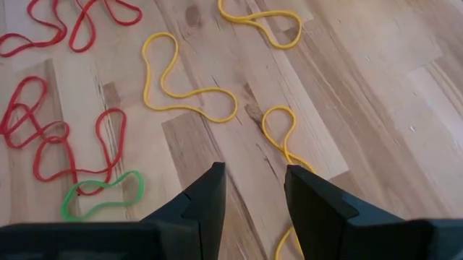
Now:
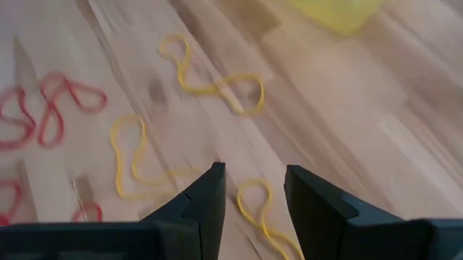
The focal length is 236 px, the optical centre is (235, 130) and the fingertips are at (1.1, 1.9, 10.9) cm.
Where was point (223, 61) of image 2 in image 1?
out of view
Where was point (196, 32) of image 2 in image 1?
out of view
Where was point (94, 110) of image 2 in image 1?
[128, 23]
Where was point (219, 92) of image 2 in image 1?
[256, 23]
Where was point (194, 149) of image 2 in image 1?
[225, 73]
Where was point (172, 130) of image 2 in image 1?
[205, 52]
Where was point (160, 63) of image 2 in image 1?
out of view
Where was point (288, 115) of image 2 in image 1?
[321, 54]
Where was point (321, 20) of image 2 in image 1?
out of view
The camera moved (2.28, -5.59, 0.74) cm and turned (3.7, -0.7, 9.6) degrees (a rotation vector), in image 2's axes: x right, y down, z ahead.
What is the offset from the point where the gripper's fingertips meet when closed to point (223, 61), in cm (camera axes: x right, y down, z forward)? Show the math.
In image 1: out of view, so can't triangulate
Depth ≈ 24.4 cm
Right of the camera = (x − centre x) × depth / focal length = (223 − 235) × 24.4 / 236 = -1.2 cm
Down from the camera = (y − centre y) × depth / focal length = (61 − 130) × 24.4 / 236 = -7.1 cm
From the fingertips = (right, down, depth) − fingertips = (-1.2, -7.1, 24.4) − (1.1, 1.9, 10.9) = (-2.3, -9.0, 13.5) cm
Between the fingers? no
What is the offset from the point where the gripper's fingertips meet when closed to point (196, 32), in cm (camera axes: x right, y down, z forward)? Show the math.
In image 1: out of view, so can't triangulate
Depth ≈ 26.2 cm
Right of the camera = (x − centre x) × depth / focal length = (196 − 235) × 26.2 / 236 = -4.3 cm
Down from the camera = (y − centre y) × depth / focal length = (32 − 130) × 26.2 / 236 = -10.9 cm
From the fingertips = (right, down, depth) − fingertips = (-4.3, -10.9, 26.2) − (1.1, 1.9, 10.9) = (-5.4, -12.8, 15.3) cm
Between the fingers? no
